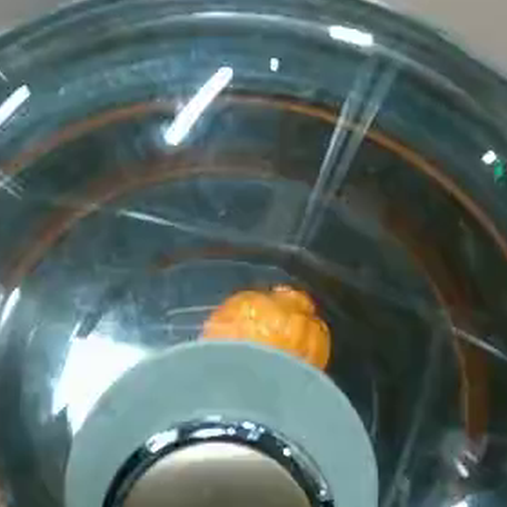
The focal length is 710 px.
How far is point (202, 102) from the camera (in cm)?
20.0
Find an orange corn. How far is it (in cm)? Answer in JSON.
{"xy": [266, 317], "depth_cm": 21.8}
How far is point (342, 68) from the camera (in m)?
0.191
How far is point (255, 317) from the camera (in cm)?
21.7
